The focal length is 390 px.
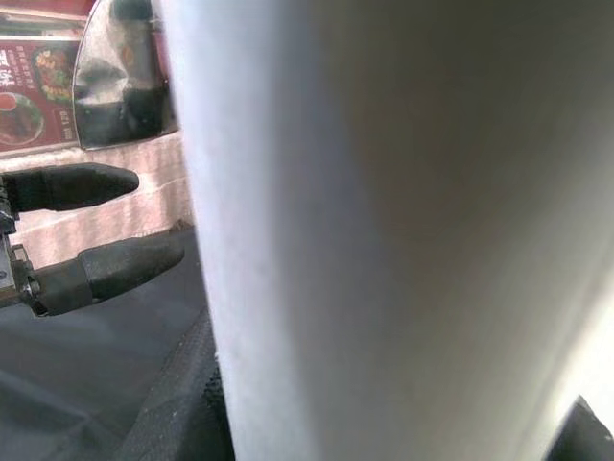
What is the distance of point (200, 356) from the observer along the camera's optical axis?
0.228 feet

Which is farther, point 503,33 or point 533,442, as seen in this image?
point 533,442

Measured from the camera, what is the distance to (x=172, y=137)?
0.743m

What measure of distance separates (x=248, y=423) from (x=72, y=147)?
0.740m

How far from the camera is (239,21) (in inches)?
1.73

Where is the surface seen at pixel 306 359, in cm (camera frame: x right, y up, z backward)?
(0.0, -1.9, -5.7)

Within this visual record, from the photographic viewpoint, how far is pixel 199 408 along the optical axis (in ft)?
0.210

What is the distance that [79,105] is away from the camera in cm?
64.9

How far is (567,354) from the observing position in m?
0.056

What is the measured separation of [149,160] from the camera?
0.724m

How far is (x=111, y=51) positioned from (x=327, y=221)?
2.474 feet

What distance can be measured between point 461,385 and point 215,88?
52 millimetres

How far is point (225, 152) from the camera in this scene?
0.170 ft

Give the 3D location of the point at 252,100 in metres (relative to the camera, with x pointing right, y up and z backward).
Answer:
(-0.007, 0.016, -0.048)

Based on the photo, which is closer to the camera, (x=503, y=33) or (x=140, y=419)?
(x=503, y=33)

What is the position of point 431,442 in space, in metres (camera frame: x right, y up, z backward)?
(0.019, -0.034, -0.061)

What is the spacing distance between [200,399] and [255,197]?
37 millimetres

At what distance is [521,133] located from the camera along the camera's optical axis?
4.5 centimetres

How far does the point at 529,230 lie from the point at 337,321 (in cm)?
2.7

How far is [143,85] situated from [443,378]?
779 mm
